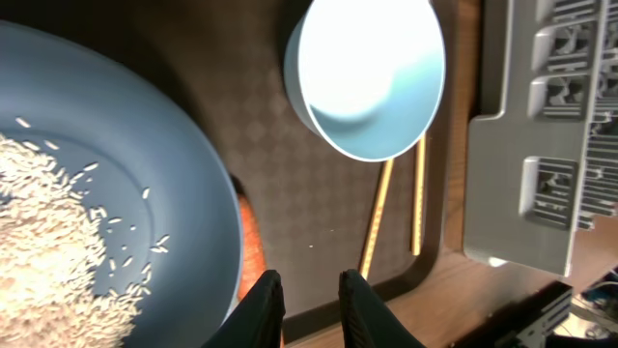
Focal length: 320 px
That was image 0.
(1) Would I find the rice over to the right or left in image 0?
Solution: Left.
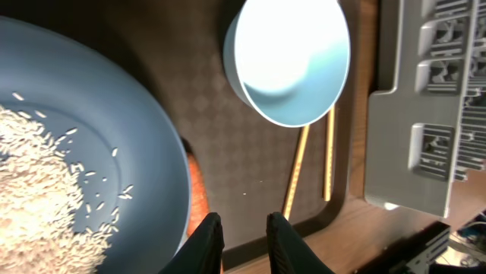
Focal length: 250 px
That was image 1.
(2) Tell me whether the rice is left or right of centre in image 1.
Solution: Left.
